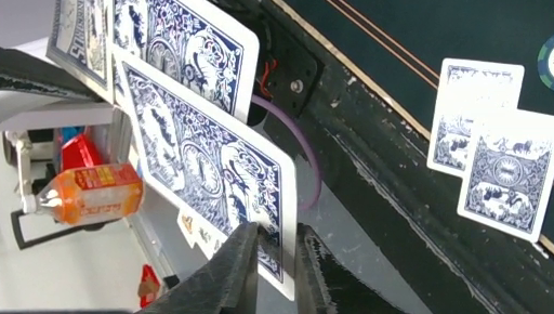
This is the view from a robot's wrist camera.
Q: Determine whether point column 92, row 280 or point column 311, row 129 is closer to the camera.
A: point column 311, row 129
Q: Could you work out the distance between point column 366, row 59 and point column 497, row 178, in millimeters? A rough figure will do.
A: 159
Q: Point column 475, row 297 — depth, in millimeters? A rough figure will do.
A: 357
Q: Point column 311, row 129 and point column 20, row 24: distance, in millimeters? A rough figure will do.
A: 472
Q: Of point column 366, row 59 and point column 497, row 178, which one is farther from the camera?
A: point column 366, row 59
